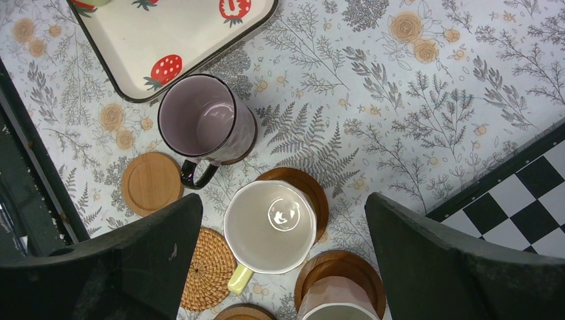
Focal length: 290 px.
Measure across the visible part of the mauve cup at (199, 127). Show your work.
Real span ≈ 9.0 cm
Endpoints: (171, 148), (239, 99)
Apparent span = √((239 - 171)² + (148 - 99)²) = 84 px
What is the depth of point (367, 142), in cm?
36.8
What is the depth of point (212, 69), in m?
0.404
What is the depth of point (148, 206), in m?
0.393
